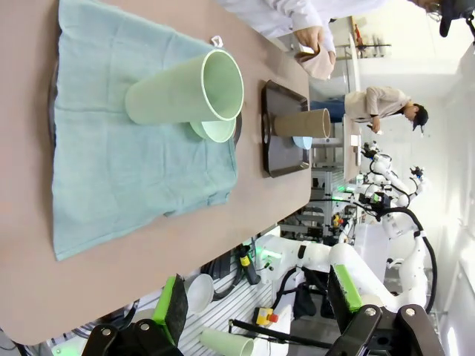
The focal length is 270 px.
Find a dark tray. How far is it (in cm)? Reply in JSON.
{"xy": [284, 159], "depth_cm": 89.5}
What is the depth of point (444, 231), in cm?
360.0
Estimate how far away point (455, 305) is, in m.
2.930
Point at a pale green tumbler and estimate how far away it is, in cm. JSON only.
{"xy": [202, 89], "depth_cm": 27.4}
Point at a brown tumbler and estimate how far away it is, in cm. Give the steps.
Pixel: (312, 124)
Edges: (302, 112), (302, 136)
Span in pixels = 136 - 112 = 24 px
Real span ≈ 7.0 cm
Distance from the camera = focal length * real span / span in pixels = 270 * 7.0 / 24 = 78.8 cm
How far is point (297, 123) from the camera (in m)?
0.764
